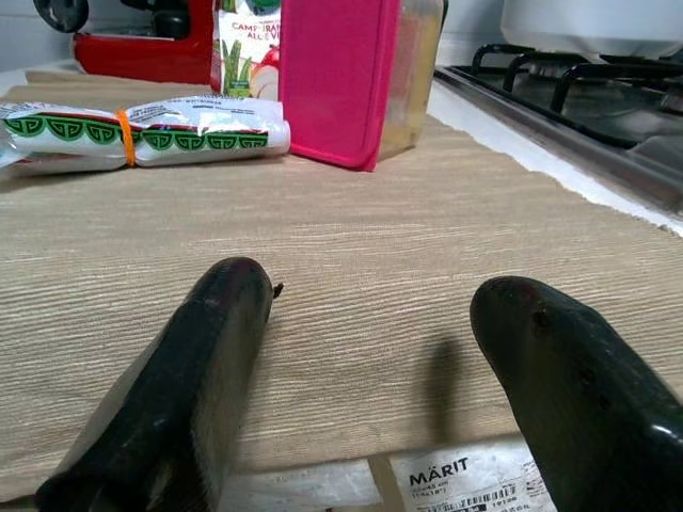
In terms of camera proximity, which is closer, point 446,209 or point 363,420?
point 363,420

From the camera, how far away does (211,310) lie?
0.243 feet

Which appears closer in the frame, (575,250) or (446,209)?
(575,250)

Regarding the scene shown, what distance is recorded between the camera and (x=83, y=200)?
0.165 metres

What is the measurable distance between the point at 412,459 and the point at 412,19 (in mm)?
188

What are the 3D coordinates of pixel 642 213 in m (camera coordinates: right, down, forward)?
(0.137, -0.018, 0.194)

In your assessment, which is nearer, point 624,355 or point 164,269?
point 624,355

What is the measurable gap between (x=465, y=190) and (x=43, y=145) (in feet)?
0.576

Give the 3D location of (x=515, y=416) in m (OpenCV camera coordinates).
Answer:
(0.035, 0.033, 0.087)

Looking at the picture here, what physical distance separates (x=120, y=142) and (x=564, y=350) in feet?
0.638

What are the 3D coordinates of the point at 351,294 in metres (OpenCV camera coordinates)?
(0.003, 0.012, 0.122)

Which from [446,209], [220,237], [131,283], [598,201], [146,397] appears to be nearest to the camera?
[146,397]

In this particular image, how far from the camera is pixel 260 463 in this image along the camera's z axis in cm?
12.6

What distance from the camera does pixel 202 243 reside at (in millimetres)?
139

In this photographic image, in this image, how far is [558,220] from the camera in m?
0.170

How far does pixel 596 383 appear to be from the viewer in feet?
0.203

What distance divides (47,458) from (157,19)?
1.373ft

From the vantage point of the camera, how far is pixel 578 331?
69 mm

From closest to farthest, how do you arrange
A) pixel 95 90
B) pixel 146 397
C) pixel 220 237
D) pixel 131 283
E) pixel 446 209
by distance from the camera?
pixel 146 397
pixel 131 283
pixel 220 237
pixel 446 209
pixel 95 90

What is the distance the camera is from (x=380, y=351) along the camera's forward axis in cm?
12.4

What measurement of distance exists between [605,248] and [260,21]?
24.5cm

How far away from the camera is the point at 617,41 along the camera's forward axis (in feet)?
1.326

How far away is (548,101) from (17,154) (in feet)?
1.190
